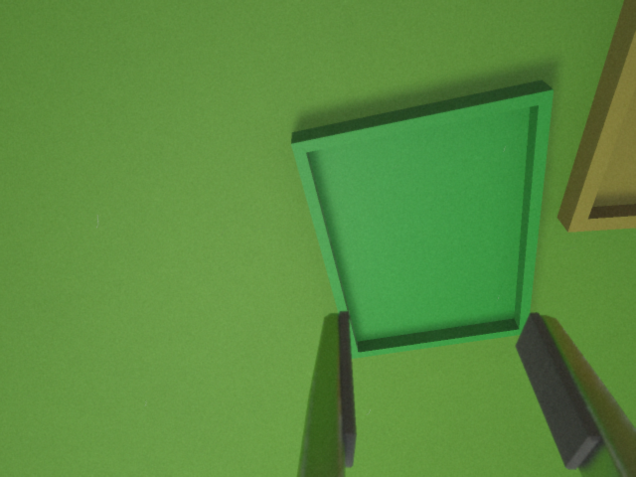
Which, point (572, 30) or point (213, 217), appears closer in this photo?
point (572, 30)

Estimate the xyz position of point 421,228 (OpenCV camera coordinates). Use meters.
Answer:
(0.054, -0.005, 0.236)

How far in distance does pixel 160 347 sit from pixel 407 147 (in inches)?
8.16

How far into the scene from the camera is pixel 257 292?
0.879 feet

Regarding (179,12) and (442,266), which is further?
(442,266)

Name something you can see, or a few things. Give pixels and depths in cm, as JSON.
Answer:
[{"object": "tray", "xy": [430, 217], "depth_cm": 23.1}]

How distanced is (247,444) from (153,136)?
0.28 m

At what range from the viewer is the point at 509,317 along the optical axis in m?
0.28

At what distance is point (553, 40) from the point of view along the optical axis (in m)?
0.18

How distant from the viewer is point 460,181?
21.8cm

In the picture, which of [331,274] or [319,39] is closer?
[319,39]

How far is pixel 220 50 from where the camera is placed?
183 mm

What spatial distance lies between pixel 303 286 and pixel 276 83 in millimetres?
120

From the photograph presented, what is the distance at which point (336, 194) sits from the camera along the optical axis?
22.2 cm

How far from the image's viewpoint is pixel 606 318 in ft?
0.94

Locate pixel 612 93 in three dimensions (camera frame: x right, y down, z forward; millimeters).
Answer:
(120, -59, 183)

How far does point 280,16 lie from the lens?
0.574ft

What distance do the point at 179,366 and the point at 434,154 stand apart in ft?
0.73
